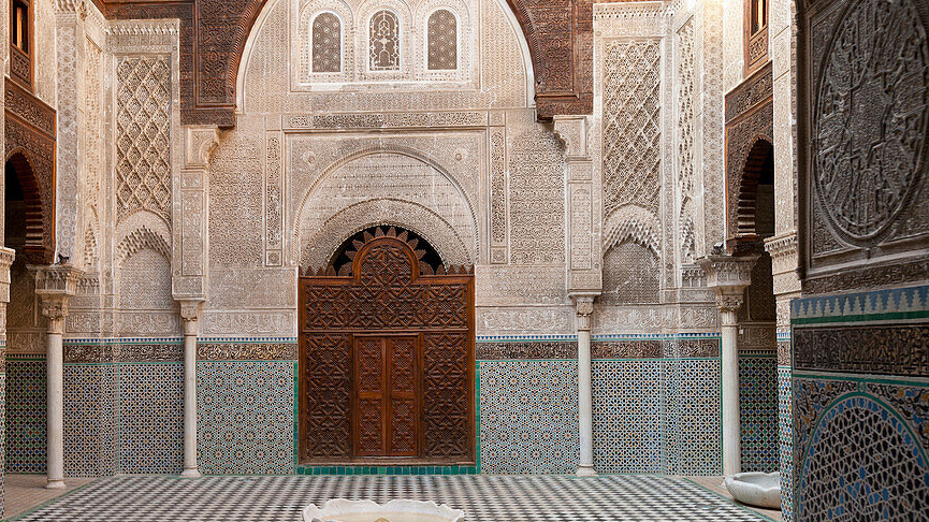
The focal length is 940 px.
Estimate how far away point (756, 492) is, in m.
6.684
